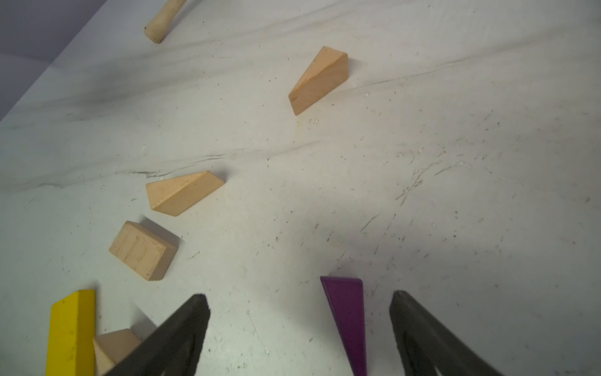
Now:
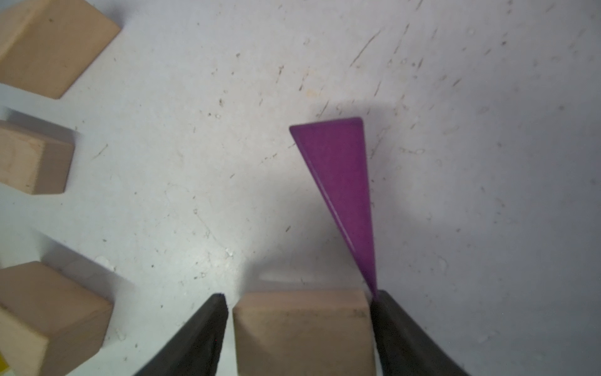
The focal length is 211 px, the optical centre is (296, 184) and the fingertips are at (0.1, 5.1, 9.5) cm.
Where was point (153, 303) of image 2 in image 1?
out of view
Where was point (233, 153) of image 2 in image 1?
[280, 274]
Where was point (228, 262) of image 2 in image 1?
[264, 358]
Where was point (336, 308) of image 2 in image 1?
out of view
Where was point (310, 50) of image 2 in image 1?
[335, 217]
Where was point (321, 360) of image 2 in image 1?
out of view
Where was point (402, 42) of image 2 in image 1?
[392, 223]
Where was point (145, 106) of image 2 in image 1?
[228, 231]
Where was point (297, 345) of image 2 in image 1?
out of view
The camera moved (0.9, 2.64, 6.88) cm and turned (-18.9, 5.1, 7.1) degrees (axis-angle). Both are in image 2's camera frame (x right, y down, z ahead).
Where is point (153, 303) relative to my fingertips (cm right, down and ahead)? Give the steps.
Match in image 1: out of view, so can't triangulate
Depth ~ 11.7 cm
Right of the camera ~ -8.0 cm
Down from the camera ~ 6.1 cm
From the fingertips = (right, down, depth) - fingertips = (-8.0, 6.1, 11.7) - (0.1, 5.1, 9.5) = (-8.1, 1.0, 2.2) cm
Would closing now pinch that exact spot? no
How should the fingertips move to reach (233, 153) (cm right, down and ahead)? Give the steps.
Match in image 1: (280, 274)
Lens distortion: small, but non-square pixels can throw off triangulation
Depth ~ 11.0 cm
Right of the camera = (x - centre x) * depth / focal length = (233 - 296) * 11.0 / 211 = -3.3 cm
Down from the camera = (y - centre y) * depth / focal length = (153 - 184) * 11.0 / 211 = -1.6 cm
From the fingertips = (right, down, depth) - fingertips = (-3.3, -1.6, 11.0) - (0.1, 5.1, 9.5) = (-3.4, -6.7, 1.5) cm
Would closing now pinch that exact spot? no
